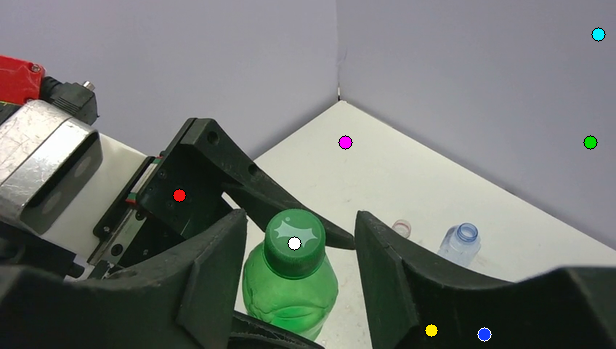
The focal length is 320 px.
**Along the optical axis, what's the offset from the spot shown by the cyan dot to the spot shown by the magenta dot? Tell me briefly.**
Around 0.434 m deeper.

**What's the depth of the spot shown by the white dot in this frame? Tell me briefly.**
Estimated at 0.149 m.

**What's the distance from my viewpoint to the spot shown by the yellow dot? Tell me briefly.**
0.060 m or so.

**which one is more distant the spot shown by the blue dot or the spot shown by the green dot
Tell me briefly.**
I think the spot shown by the green dot.

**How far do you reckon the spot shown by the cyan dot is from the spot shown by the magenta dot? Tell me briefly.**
It's about 0.559 m.

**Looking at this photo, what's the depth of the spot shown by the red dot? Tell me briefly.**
0.179 m, roughly.

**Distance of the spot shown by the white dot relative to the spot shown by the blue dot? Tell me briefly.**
Somewhere around 0.106 m.

